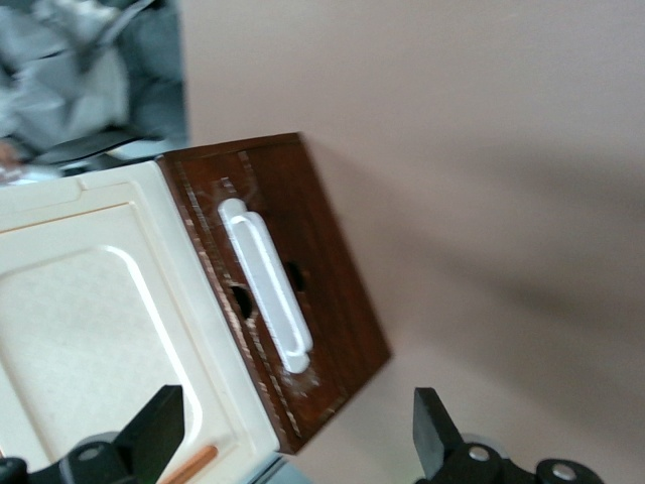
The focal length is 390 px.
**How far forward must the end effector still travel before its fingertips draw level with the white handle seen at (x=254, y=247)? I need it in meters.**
0.282 m.

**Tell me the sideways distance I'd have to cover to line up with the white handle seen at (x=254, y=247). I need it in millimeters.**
66 mm left.

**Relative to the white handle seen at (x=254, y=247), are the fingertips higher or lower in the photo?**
Lower.

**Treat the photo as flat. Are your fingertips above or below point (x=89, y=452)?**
Above.

